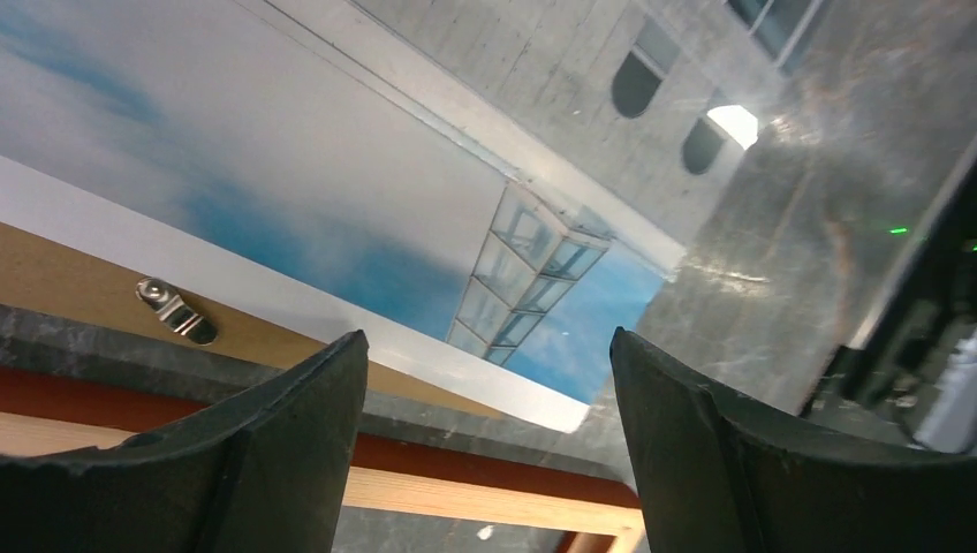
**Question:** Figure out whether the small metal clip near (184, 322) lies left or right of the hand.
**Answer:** Left.

